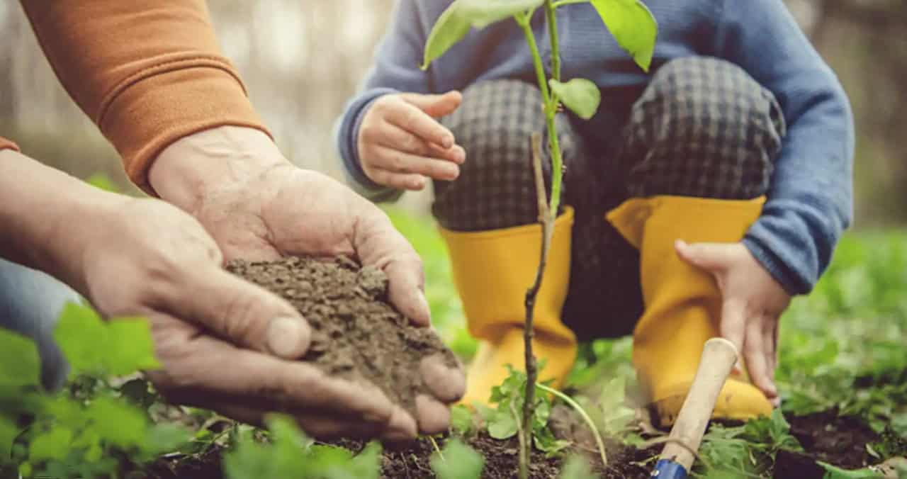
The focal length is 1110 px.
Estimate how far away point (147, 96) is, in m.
0.698
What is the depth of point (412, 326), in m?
0.610
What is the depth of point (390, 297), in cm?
61.9
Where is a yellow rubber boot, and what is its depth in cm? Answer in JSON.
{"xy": [682, 297], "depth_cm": 82.7}
